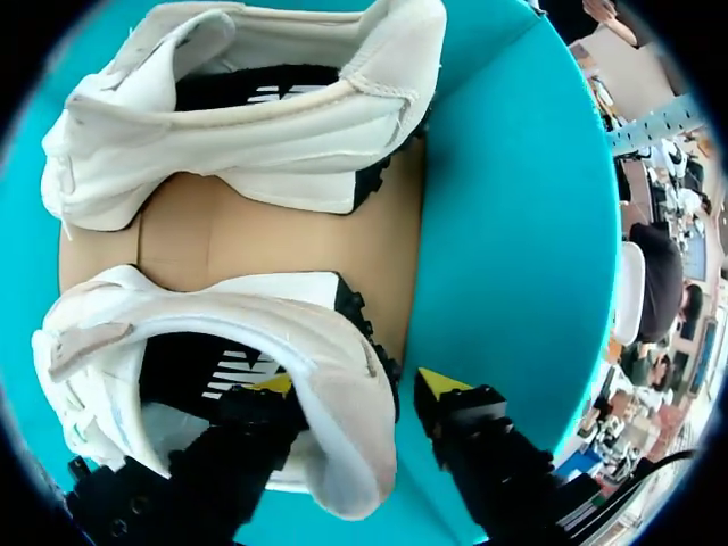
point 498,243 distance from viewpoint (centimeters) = 9.5
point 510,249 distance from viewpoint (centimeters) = 8.8
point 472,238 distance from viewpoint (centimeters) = 11.4
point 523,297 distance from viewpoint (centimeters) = 7.8
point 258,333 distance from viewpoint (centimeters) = 7.7
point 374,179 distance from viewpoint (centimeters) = 13.7
